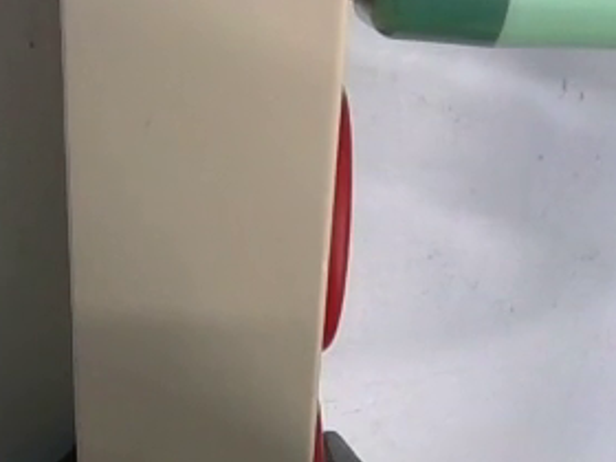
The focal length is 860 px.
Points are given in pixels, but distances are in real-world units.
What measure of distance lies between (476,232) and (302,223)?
15.4 cm

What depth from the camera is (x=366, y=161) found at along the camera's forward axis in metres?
0.19

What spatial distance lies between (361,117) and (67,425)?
0.283ft

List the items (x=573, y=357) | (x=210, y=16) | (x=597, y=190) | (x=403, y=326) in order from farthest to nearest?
(x=573, y=357), (x=597, y=190), (x=403, y=326), (x=210, y=16)

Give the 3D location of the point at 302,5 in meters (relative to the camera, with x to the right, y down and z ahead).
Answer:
(-0.001, -0.022, 0.086)

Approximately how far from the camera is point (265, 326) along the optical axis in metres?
0.10

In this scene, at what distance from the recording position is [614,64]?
282 millimetres

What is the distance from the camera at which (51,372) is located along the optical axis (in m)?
0.13

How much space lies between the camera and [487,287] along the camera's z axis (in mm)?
255

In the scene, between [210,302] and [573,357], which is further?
[573,357]

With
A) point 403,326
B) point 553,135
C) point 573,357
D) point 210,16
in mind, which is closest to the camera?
point 210,16

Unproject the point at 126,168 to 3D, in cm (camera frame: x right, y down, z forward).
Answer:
(-1.9, -0.6, 8.7)

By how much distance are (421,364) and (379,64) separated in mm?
90

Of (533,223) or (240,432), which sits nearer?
(240,432)

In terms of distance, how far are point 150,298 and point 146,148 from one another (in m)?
0.02

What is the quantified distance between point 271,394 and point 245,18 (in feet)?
0.14

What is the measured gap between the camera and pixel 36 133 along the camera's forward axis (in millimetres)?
121

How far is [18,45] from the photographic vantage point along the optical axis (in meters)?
0.12

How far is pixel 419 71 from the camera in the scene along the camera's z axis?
0.19 metres

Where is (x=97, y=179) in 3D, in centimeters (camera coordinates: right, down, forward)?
(-2.1, -0.5, 8.7)

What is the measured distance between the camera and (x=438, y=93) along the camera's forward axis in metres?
0.20

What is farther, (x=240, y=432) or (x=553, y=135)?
(x=553, y=135)
